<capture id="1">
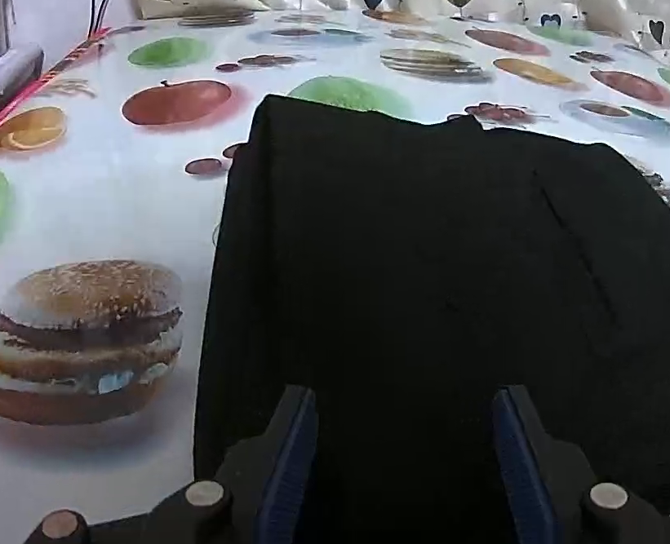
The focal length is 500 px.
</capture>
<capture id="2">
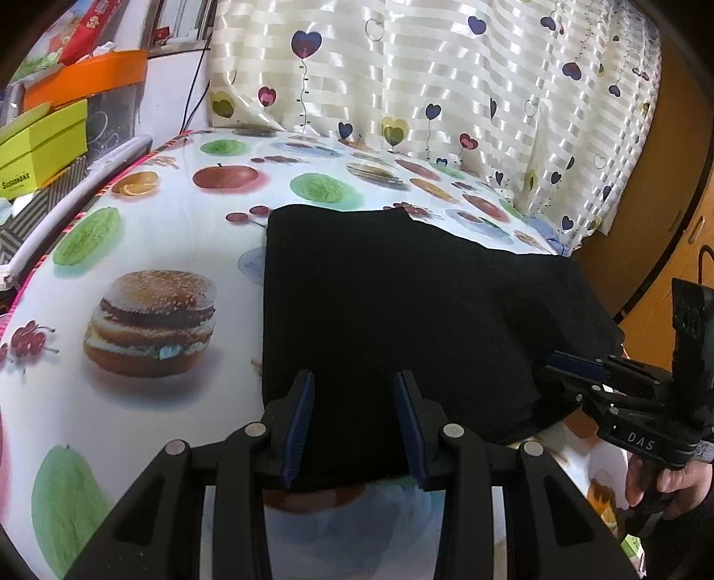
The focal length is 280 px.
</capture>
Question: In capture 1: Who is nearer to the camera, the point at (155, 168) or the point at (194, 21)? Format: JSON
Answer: {"result": "point at (155, 168)"}

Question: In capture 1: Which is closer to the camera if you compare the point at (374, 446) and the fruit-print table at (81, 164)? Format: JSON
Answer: {"result": "point at (374, 446)"}

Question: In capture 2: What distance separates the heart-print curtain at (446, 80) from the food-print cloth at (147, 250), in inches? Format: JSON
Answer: {"result_in": 25.5}

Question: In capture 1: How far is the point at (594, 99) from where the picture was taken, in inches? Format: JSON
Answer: {"result_in": 15.2}

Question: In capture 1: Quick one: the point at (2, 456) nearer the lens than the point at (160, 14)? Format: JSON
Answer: {"result": true}

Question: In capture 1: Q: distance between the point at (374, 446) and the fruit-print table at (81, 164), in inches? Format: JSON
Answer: {"result_in": 9.7}

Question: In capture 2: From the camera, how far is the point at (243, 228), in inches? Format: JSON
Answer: {"result_in": 8.5}

